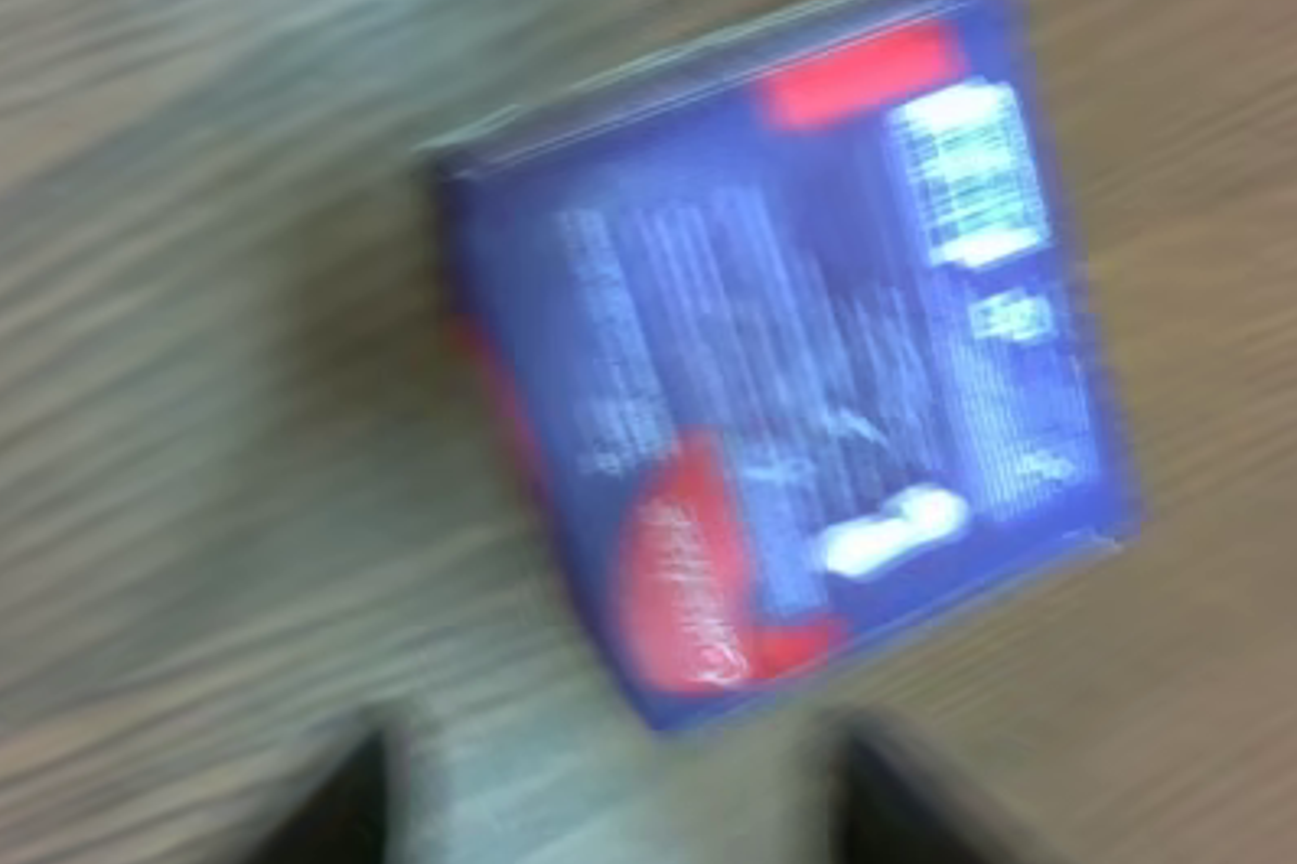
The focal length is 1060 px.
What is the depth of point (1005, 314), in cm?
19.7
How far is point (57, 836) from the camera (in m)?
0.246
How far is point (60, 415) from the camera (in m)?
0.230
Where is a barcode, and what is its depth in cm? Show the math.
Position in the image: (962, 128)
Opposite edges: (950, 86), (995, 263)
Span in the image = sqrt((995 - 950)**2 + (263 - 86)**2) = 183 px
True span ~ 3.3 cm
Distance = focal length * true span / span in the image = 1060 * 3.3 / 183 = 19.1 cm
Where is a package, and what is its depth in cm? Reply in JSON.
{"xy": [767, 298], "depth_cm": 18.6}
